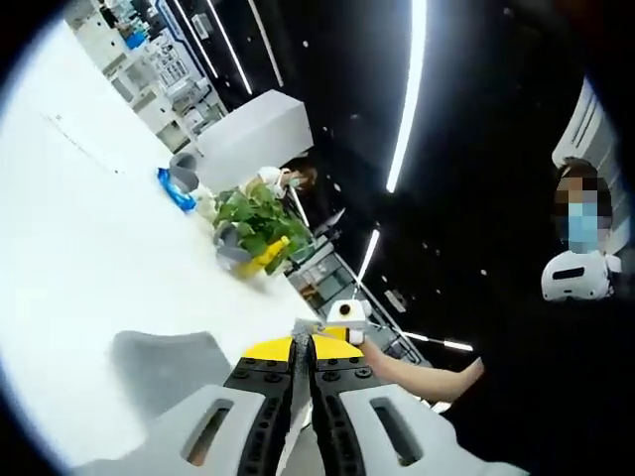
Prompt: Estimate the camera's range to the point at (366, 204). In meters, please.
Response: Around 3.98 m

Prompt: Please determine how far apart the point at (229, 163) and the point at (177, 385) are. In meters, please.
Response: Around 3.41 m

Prompt: Range to the point at (229, 163)? In meters, please.
Response: Around 3.04 m

Prompt: Estimate the camera's range to the point at (451, 133). In meters, please.
Response: Around 1.61 m

